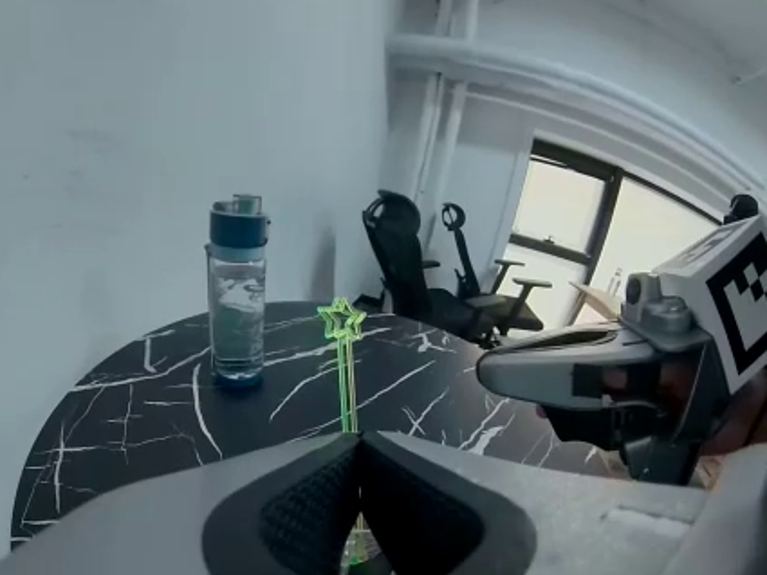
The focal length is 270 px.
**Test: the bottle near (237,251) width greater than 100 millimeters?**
No.

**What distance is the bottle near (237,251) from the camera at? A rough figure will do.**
The depth is 29 centimeters.

